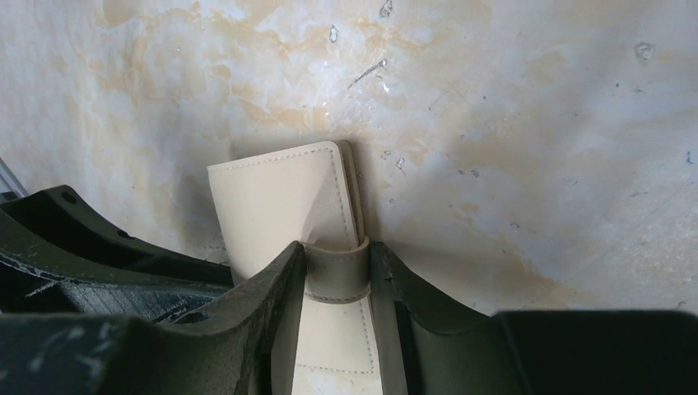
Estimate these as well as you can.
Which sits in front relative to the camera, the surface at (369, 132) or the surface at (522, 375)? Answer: the surface at (522, 375)
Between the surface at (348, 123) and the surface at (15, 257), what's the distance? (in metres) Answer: 0.137 meters
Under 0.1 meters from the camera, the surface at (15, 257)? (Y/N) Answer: N
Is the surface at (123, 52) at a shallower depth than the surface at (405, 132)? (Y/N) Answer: N
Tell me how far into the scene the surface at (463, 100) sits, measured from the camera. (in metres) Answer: 0.122 meters
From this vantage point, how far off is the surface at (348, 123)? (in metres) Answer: 0.148 meters
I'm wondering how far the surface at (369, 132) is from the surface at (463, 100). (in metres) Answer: 0.038 meters
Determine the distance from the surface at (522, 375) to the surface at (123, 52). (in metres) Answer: 0.273 meters
